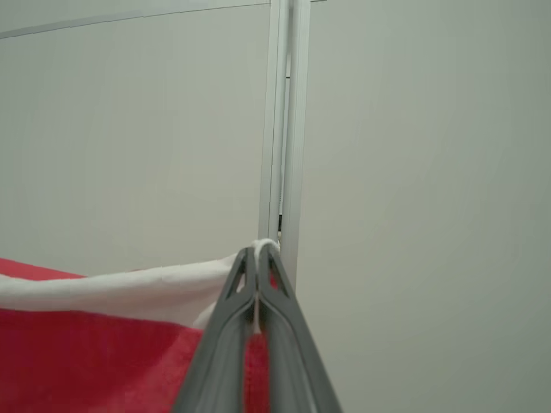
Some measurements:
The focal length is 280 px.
For this image, determine the depth of the pale panelled wall at (432, 172). (Unit: inches) Format: JSON
=> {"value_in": 18.8}
Looking at this photo, what's the depth of the surface at (229, 37) (inches)? Format: JSON
=> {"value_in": 21.4}
Estimate depth: the surface at (416, 58). (Unit: inches) Format: JSON
=> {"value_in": 19.6}
